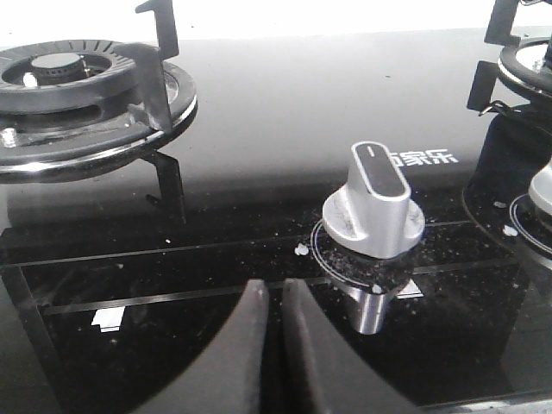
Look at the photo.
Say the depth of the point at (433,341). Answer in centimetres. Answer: Approx. 15.1 cm.
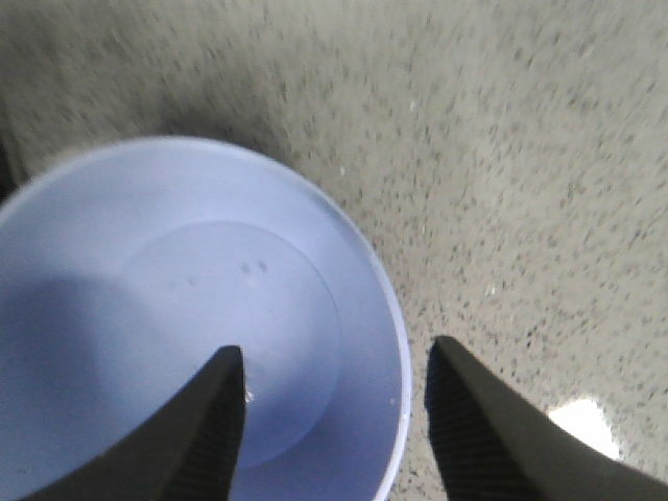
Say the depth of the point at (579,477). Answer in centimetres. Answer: Approx. 6.4 cm.
